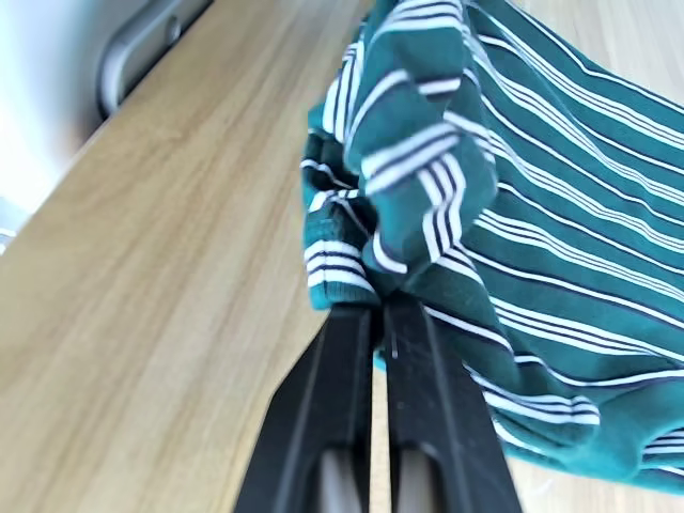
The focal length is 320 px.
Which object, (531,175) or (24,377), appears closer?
(24,377)

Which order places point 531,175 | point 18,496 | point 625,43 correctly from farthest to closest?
point 625,43, point 531,175, point 18,496

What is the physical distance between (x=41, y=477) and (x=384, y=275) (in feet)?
0.277

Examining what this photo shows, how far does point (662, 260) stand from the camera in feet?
0.626

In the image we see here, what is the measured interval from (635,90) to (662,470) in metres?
0.247

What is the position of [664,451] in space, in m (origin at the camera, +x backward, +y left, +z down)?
(-0.135, -0.135, 0.076)

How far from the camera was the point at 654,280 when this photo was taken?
180mm

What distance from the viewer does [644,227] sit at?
0.650ft

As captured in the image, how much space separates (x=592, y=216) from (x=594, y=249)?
2.3 cm

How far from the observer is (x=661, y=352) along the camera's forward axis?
0.515 feet

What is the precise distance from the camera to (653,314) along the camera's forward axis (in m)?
0.166

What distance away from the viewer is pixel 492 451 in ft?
0.175

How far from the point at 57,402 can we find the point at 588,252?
0.705ft

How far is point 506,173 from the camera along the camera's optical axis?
16.1cm

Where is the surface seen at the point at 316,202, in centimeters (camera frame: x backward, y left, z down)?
(-9.6, 0.9, -2.1)

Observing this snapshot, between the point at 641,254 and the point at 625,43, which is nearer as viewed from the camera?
the point at 641,254

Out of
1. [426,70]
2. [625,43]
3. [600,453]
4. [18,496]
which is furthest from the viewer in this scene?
[625,43]

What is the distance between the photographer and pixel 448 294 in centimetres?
10.6

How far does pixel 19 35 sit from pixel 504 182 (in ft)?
0.581

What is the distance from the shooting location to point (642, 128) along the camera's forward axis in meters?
0.223

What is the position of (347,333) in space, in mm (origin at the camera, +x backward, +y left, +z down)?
(-73, 0, 13)

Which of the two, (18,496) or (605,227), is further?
(605,227)
